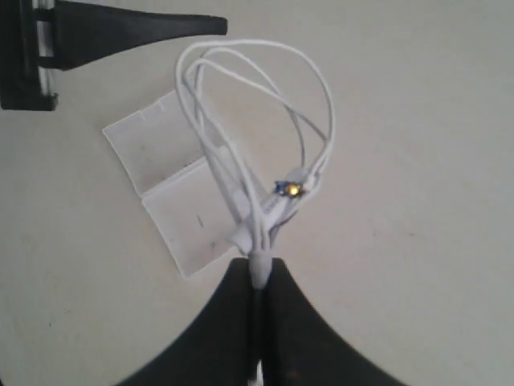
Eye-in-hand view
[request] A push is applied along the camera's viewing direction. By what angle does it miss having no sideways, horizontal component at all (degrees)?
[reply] approximately 23°
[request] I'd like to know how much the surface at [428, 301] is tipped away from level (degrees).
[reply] approximately 0°
